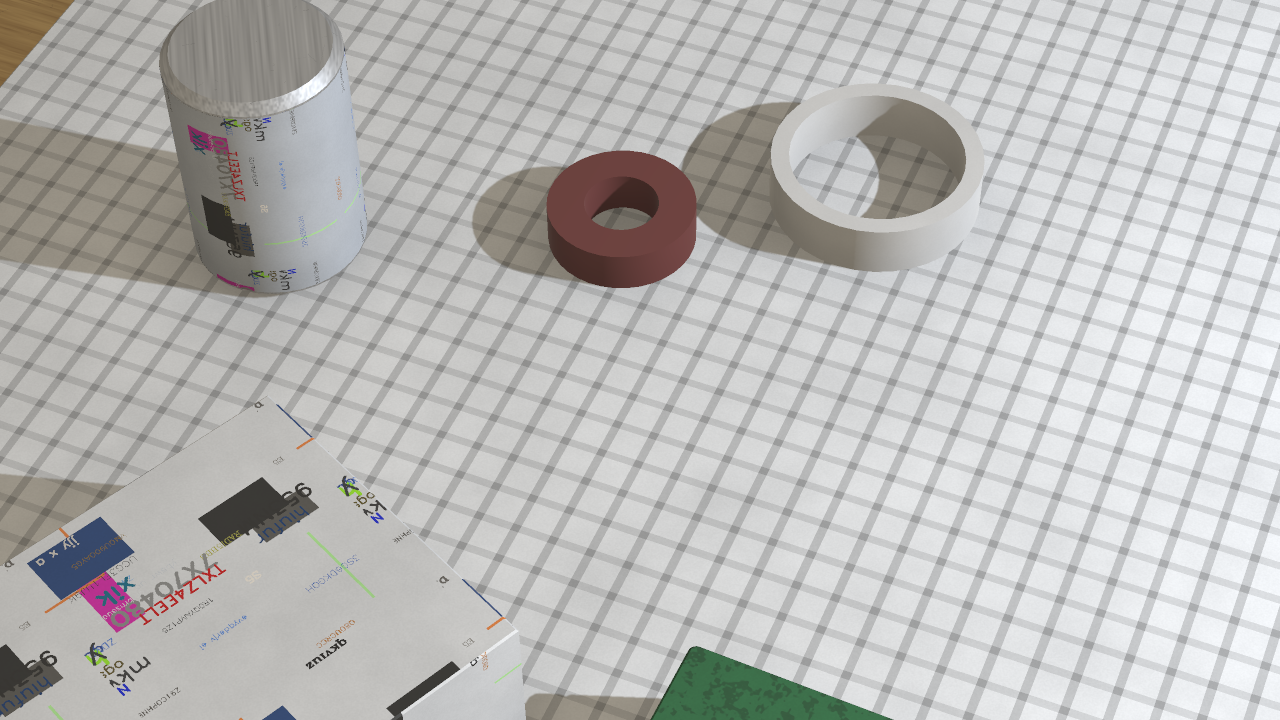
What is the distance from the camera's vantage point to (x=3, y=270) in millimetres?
1102

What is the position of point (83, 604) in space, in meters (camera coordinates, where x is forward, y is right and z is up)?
(0.905, -0.195, -0.086)

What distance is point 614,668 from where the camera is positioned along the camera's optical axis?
963mm

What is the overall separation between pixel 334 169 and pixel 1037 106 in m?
0.325

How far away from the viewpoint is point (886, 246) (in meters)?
1.084

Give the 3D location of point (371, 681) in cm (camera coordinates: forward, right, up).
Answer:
(88.2, -9.2, -11.0)

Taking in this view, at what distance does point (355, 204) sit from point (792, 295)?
0.188 m

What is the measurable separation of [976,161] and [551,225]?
7.26 inches

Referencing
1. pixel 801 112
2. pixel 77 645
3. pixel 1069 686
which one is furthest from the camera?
pixel 801 112

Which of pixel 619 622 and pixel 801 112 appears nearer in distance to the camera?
pixel 619 622

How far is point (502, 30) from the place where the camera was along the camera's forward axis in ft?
3.936

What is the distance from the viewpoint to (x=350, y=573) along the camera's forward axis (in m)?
0.912

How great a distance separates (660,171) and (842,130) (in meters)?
0.091

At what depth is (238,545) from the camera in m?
0.921

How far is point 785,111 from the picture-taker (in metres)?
1.161

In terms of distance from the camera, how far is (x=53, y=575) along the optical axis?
2.996 feet

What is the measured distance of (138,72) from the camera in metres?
1.184

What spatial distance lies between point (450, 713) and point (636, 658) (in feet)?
0.314

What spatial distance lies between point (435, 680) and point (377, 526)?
0.233 feet

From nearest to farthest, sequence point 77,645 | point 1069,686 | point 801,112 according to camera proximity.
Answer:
point 77,645
point 1069,686
point 801,112

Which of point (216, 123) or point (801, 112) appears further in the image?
point (801, 112)

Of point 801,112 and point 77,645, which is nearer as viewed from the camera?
point 77,645

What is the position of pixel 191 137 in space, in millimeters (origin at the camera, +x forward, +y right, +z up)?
(1029, -179, 89)
